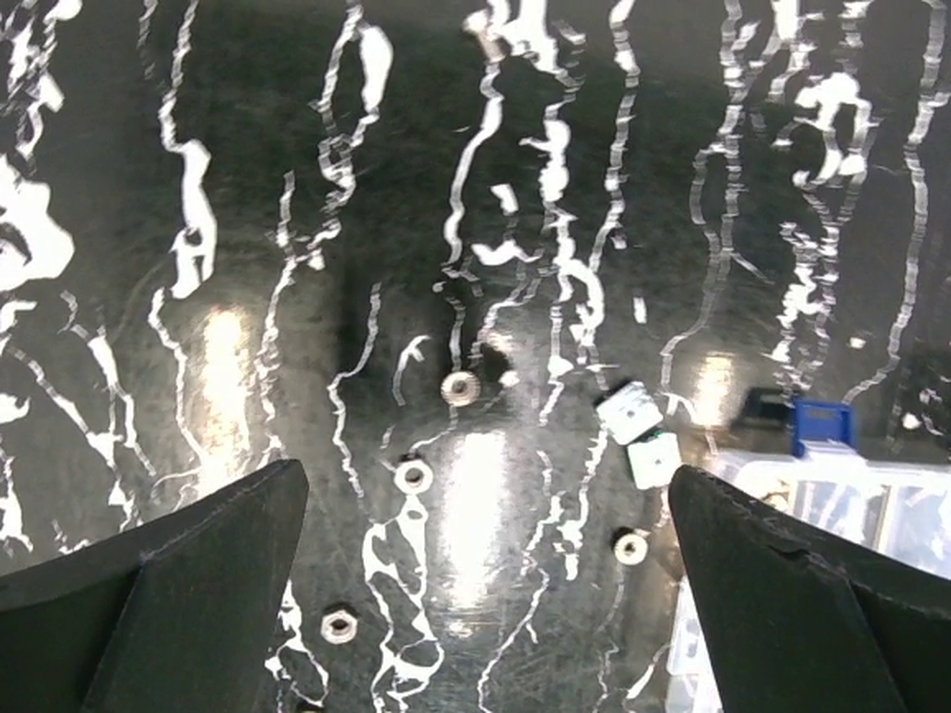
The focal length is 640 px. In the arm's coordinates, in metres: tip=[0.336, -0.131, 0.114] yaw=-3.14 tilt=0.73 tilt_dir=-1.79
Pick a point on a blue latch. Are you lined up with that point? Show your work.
Blue latch: at (820, 420)
Going straight down, the gripper lands at: (438, 409)
Error right in the image ≈ 0.154 m
Error up in the image ≈ -0.004 m
Image right, in the arm's axes = (cos(yaw), sin(yaw)) = (cos(-3.14), sin(-3.14)) = (-1.000, -0.002)
Image up, in the arm's axes = (-sin(yaw), cos(yaw)) = (0.002, -1.000)
Move = error right × image right + error up × image up = 0.154 × (-1.000, -0.002) + (-0.004) × (0.002, -1.000) = (-0.154, 0.004) m
Target = tip + move = (0.336, -0.131) + (-0.154, 0.004) = (0.182, -0.127) m
Distance to move = √((-0.154)² + 0.004²) = 0.154 m
Lined up (within 0.02 m)? 0.154 ≥ 0.02, so no
